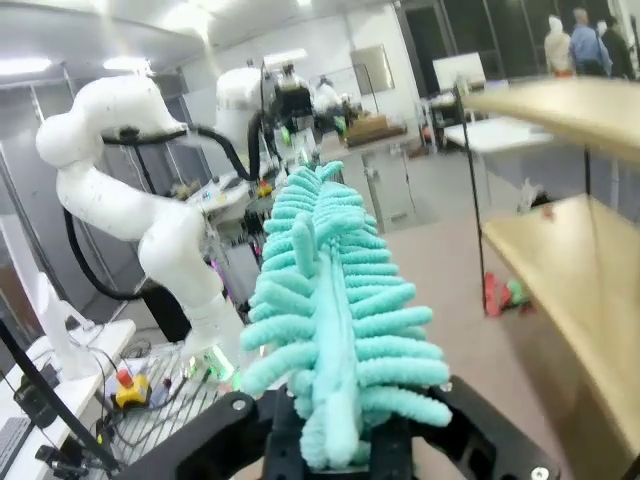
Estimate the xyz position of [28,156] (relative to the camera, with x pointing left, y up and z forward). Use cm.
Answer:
(294.2, 95.3, 268.2)

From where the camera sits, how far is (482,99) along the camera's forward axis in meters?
0.347

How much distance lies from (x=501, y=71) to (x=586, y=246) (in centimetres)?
667.6

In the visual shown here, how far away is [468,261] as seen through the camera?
0.705m

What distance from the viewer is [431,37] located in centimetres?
533.2

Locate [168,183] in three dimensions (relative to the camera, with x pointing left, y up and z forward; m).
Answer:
(2.276, 1.011, 5.010)

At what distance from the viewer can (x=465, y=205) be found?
3060mm

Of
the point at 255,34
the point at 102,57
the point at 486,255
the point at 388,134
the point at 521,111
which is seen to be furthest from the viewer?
the point at 255,34

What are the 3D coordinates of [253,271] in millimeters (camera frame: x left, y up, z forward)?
(466, -143, 2475)

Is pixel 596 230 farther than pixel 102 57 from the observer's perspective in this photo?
No

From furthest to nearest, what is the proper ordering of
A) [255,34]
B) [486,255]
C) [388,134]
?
[255,34], [388,134], [486,255]

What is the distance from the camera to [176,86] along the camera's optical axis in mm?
5241

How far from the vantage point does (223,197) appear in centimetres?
233.5

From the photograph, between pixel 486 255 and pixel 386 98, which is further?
pixel 386 98

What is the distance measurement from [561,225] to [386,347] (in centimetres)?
44.8

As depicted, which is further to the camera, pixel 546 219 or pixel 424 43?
pixel 424 43

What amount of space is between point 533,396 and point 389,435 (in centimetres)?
41.4

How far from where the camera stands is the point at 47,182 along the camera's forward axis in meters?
2.974

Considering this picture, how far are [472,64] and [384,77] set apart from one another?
5.477ft

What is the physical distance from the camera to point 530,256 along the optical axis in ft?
1.254

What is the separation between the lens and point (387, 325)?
107mm

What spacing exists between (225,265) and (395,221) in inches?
62.06

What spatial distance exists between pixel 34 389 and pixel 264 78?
35.30 inches
